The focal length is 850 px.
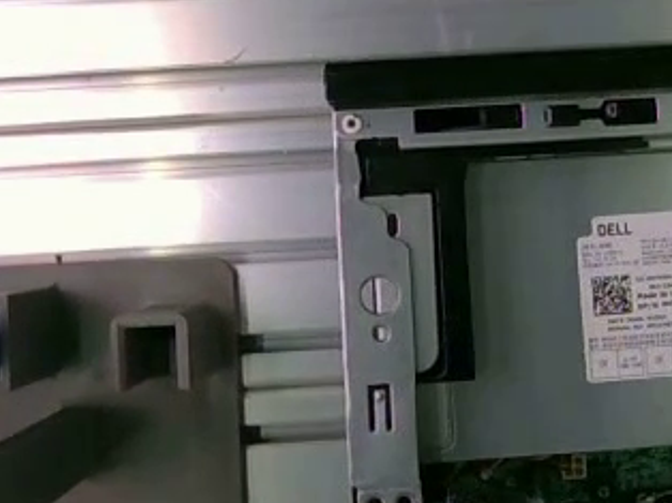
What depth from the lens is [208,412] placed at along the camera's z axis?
1.253ft

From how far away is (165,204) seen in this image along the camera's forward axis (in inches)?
15.18

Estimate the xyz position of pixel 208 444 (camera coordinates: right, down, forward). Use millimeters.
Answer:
(-54, 83, 382)

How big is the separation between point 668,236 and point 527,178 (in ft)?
0.13

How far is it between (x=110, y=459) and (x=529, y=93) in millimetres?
266

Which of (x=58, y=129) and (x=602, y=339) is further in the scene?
(x=58, y=129)

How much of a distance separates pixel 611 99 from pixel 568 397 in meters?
0.08

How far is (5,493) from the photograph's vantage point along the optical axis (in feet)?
1.00

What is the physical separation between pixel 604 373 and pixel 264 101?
0.715ft

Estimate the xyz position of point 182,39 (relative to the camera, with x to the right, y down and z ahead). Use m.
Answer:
(-0.068, -0.095, 0.382)

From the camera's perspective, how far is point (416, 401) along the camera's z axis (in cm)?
21.5

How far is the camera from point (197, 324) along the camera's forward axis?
0.36 meters

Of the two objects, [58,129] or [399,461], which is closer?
[399,461]

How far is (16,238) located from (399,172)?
0.24 metres

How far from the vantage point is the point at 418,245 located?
203 mm

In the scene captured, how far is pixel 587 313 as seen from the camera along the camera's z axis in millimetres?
213

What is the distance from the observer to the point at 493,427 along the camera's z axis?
0.709ft

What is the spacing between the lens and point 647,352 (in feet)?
0.69

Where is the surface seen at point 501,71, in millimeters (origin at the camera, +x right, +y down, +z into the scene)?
(41, -44, 203)

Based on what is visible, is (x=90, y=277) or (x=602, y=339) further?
(x=90, y=277)

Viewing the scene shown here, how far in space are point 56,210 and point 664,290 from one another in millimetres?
276
